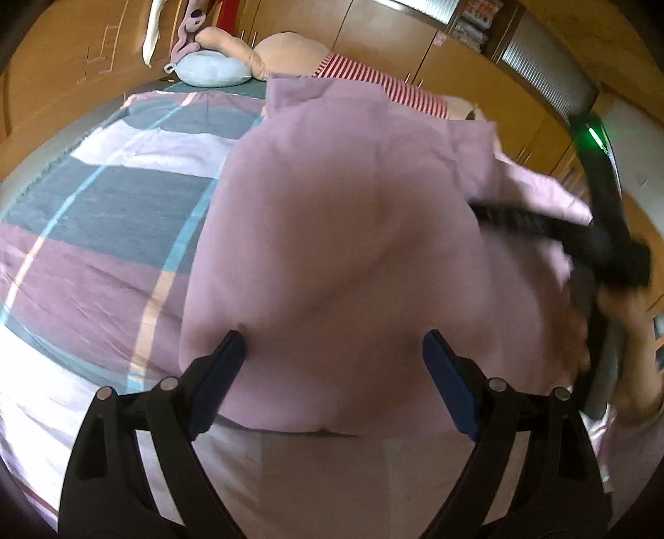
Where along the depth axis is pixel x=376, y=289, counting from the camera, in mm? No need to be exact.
approximately 139 millimeters

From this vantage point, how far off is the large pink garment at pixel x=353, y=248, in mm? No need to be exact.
approximately 144 millimeters

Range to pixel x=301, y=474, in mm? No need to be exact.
approximately 104 millimeters

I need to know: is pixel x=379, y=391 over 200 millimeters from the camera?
no

